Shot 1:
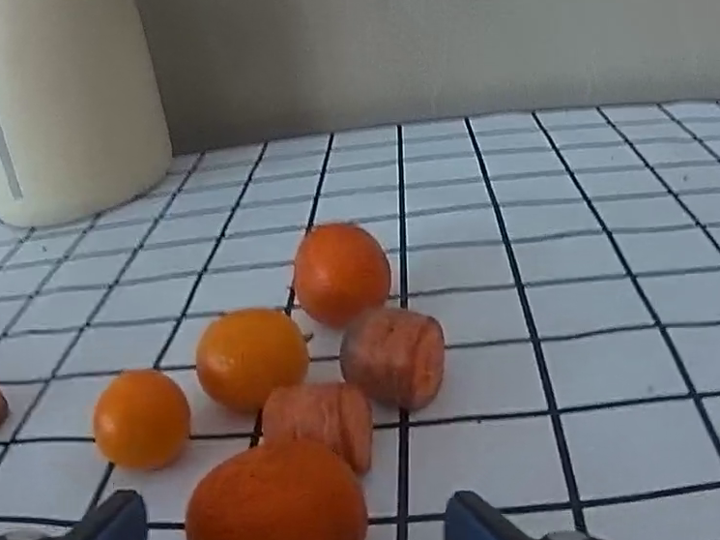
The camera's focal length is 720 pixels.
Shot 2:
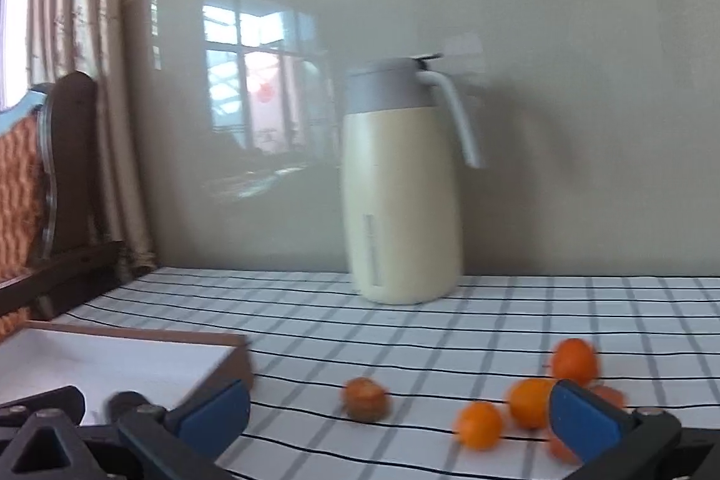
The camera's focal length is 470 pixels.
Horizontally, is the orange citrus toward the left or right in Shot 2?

right

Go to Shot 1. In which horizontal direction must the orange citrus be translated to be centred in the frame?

right

